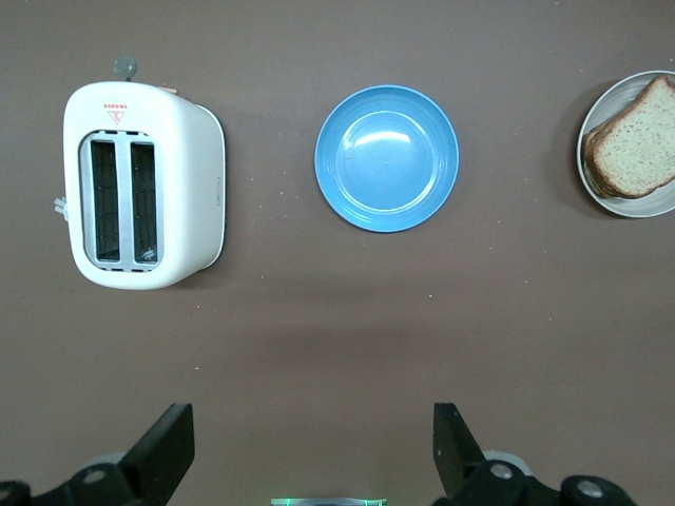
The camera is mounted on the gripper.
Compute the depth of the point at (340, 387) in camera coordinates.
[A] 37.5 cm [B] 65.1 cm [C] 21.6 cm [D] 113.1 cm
B
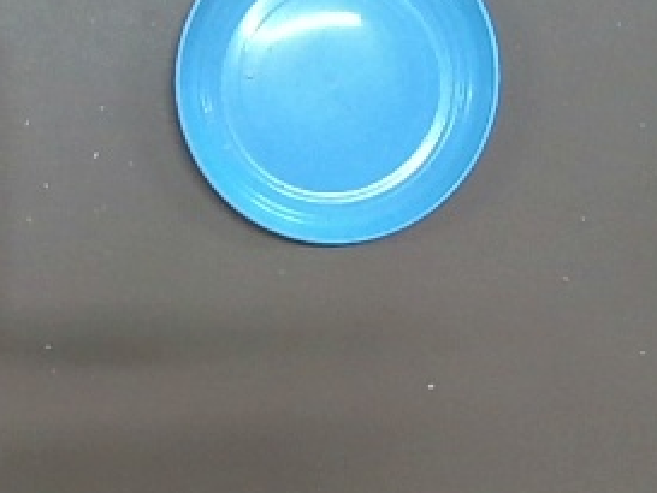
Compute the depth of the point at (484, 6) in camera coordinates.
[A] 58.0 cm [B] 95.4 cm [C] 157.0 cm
A
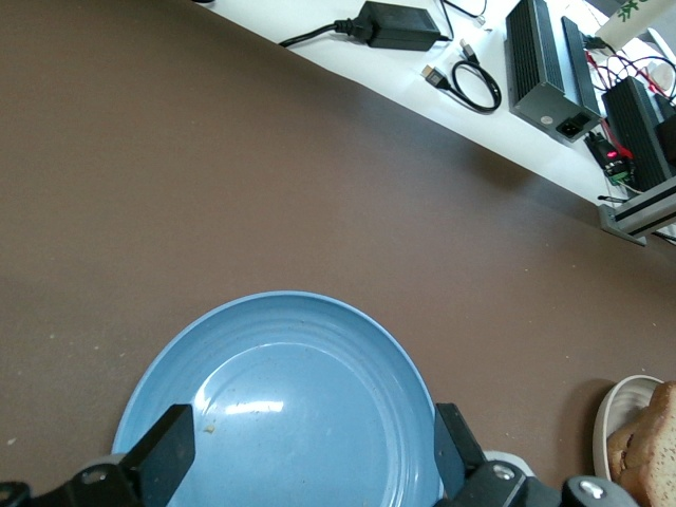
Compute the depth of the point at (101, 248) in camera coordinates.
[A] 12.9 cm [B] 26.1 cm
B
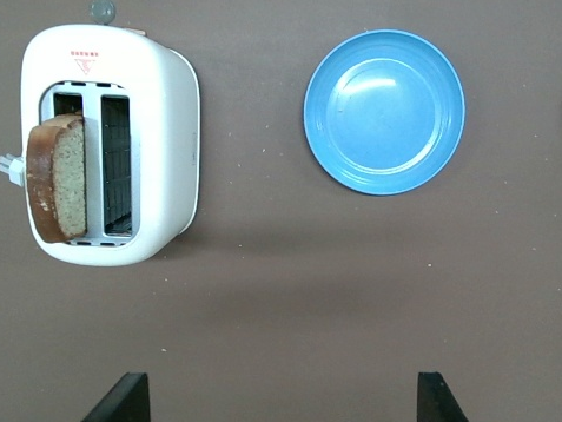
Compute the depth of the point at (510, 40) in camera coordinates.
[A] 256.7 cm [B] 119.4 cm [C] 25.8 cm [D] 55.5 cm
D
